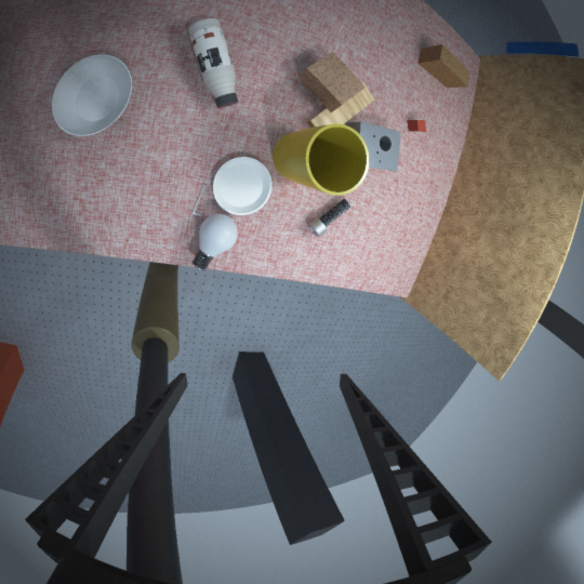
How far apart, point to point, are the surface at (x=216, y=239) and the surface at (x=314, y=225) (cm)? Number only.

16.3

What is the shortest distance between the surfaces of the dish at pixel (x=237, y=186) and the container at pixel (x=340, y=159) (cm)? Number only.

1.5

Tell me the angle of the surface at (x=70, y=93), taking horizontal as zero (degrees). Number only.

46

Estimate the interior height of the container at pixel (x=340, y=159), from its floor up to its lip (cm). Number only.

12.3

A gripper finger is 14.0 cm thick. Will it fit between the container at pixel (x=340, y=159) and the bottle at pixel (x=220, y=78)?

No

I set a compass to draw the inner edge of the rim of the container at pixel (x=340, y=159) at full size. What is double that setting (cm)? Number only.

7.9

